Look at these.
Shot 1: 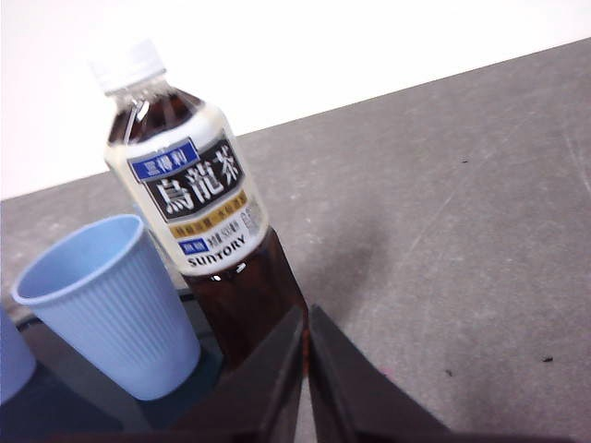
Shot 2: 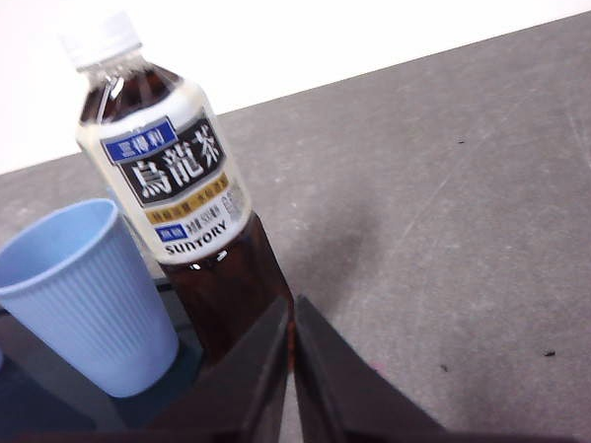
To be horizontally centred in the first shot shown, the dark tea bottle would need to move right.
